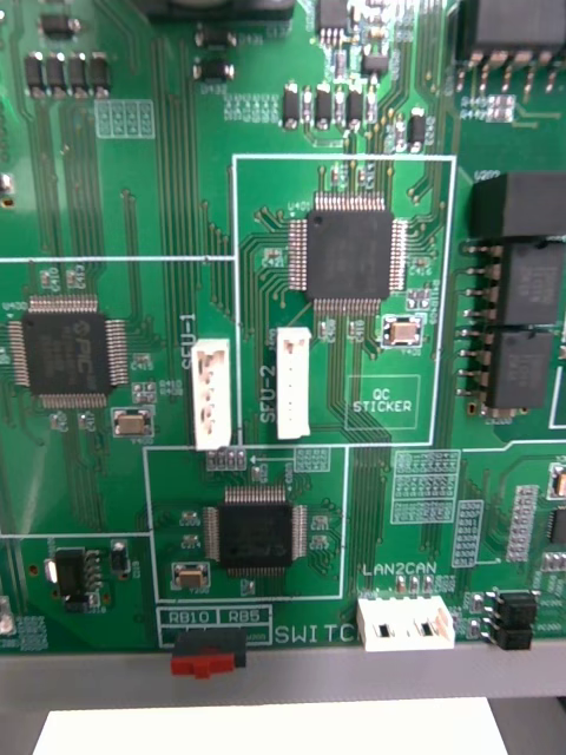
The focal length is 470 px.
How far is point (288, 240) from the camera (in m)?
0.054
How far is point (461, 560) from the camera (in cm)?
6.5
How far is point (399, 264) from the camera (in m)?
0.054
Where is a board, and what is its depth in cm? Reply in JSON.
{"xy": [165, 205], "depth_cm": 5.2}
